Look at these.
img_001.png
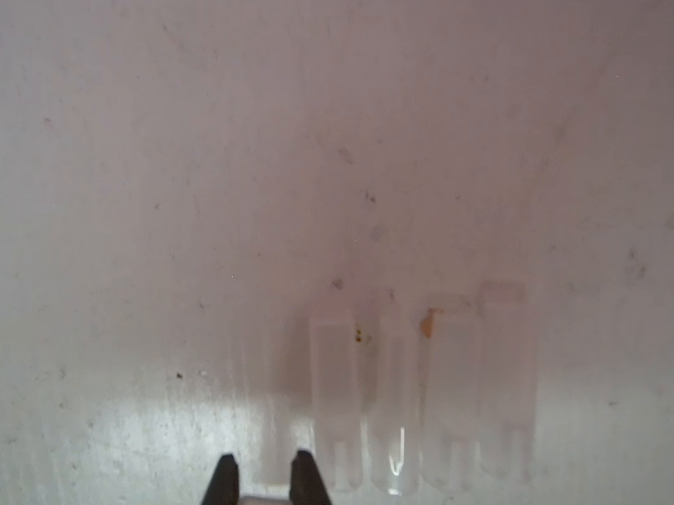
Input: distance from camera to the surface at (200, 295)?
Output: 0.108 metres
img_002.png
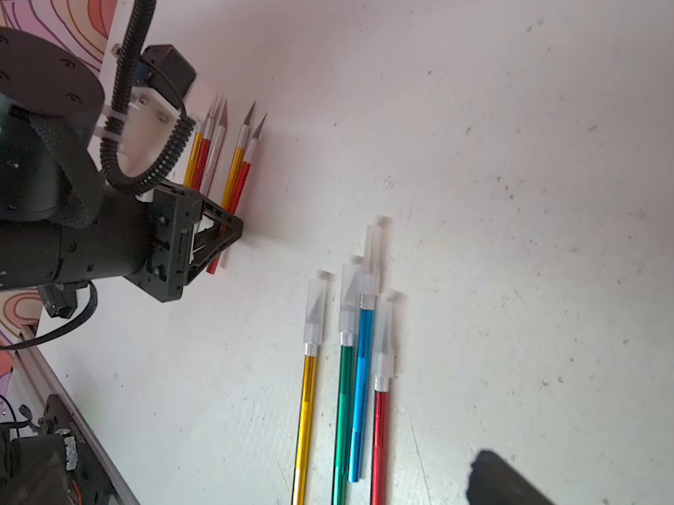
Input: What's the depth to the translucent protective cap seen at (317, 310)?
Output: 0.289 metres
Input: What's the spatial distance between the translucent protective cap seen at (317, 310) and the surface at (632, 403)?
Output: 0.166 metres
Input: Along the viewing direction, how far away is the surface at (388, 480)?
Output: 0.246 metres
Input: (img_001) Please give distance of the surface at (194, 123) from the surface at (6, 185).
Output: 0.053 metres
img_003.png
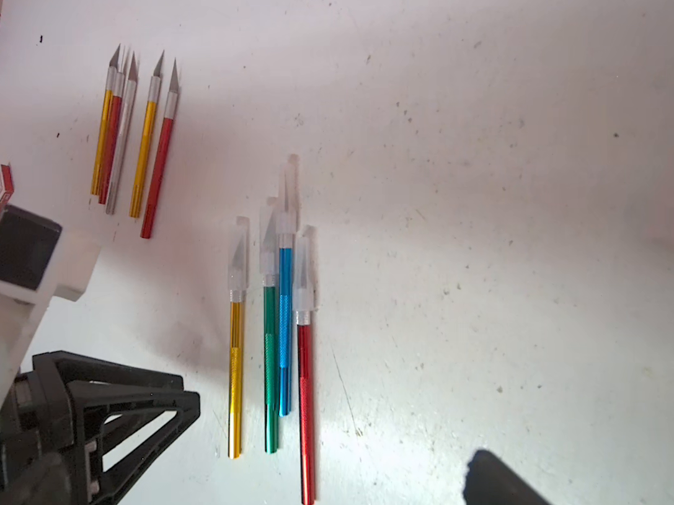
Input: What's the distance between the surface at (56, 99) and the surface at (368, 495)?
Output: 0.478 metres
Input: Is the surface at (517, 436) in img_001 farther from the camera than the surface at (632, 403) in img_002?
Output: Nope
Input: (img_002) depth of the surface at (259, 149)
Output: 0.352 metres
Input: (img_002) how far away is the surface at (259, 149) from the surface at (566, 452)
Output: 0.278 metres
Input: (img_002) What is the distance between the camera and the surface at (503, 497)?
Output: 0.093 metres
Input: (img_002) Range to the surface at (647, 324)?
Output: 0.195 metres
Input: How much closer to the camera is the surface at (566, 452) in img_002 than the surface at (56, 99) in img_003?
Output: 0.219 metres
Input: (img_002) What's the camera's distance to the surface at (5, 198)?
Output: 0.165 metres
